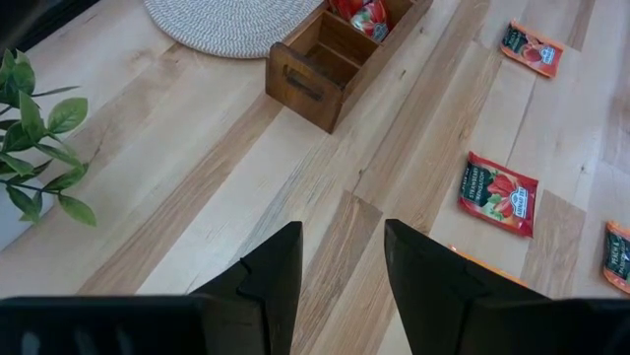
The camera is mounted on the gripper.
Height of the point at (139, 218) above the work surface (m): 0.000
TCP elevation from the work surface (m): 0.155
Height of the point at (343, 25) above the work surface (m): 0.041
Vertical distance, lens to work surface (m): 0.261
